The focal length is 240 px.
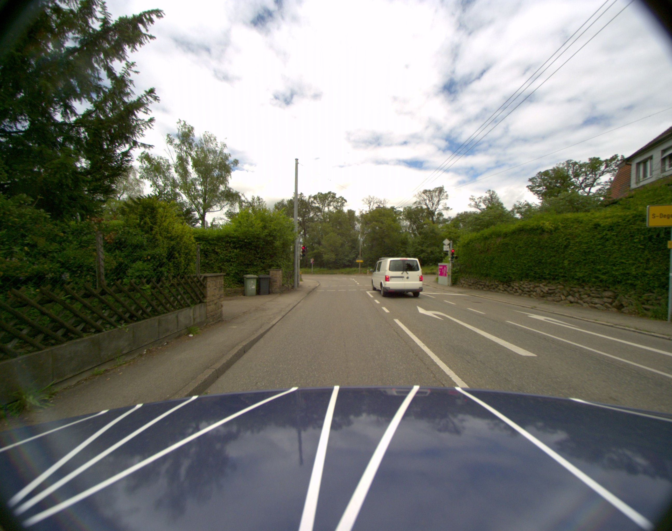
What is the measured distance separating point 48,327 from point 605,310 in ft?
47.3

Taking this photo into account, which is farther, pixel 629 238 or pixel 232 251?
pixel 232 251

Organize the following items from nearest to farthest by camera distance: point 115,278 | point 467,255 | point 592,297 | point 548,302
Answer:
1. point 115,278
2. point 592,297
3. point 548,302
4. point 467,255

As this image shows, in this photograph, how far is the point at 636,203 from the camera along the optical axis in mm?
7900

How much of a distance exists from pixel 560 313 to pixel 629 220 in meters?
3.59

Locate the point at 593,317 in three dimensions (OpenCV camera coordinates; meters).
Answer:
(8.53, 1.63, 7.85)

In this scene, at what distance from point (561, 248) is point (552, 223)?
4.24 feet

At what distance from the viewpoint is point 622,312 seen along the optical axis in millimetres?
7918

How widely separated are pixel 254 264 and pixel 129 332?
8.71m

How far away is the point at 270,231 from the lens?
1221cm

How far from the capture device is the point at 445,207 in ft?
215

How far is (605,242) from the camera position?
812 centimetres

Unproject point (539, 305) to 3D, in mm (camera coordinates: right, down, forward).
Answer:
(8827, 1616, 10327)

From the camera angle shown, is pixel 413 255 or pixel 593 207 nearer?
pixel 593 207

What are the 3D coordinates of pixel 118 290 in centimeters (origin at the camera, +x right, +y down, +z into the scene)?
(-364, 38, 393)

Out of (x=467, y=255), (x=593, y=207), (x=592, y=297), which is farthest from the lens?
(x=467, y=255)

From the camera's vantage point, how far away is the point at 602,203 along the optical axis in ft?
46.3

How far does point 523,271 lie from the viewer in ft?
39.1

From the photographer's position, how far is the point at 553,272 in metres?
10.3

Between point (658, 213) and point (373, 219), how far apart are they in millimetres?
41453

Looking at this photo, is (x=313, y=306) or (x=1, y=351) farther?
(x=313, y=306)

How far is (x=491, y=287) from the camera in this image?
586 inches

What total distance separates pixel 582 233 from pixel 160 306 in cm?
1334
